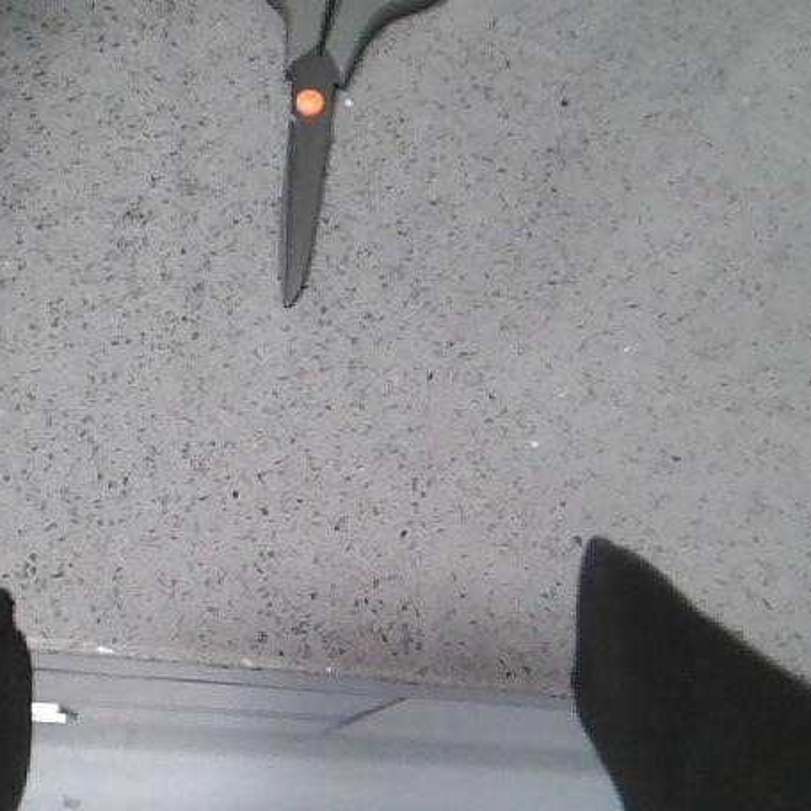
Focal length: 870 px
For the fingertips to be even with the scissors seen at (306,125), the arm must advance 232 millimetres.
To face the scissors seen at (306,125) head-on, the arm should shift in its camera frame up.
